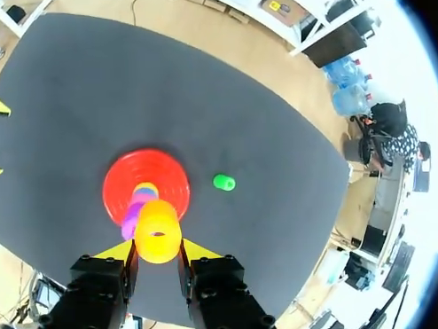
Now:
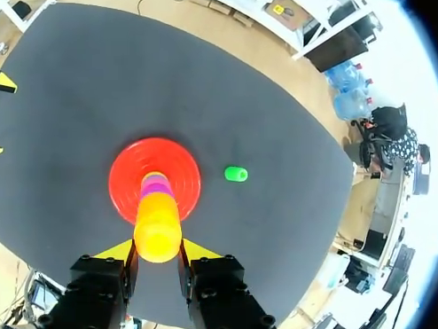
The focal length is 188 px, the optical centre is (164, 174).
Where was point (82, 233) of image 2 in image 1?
[81, 239]
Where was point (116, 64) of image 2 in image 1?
[107, 76]
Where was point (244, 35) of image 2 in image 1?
[240, 32]
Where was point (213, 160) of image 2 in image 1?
[202, 169]
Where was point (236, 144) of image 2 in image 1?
[225, 153]
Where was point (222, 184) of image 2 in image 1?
[212, 192]
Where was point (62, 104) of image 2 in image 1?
[57, 117]
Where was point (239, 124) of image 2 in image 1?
[229, 132]
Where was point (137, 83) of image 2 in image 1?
[128, 96]
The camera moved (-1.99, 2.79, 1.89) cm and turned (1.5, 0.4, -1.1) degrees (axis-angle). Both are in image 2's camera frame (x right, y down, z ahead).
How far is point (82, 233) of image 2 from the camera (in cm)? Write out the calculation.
Same point in image 1: (81, 239)
Lens distortion: too large to triangulate
Depth ≈ 34.8 cm
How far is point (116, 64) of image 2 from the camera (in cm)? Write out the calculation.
Same point in image 1: (107, 76)
Lens distortion: too large to triangulate
Depth ≈ 33.6 cm
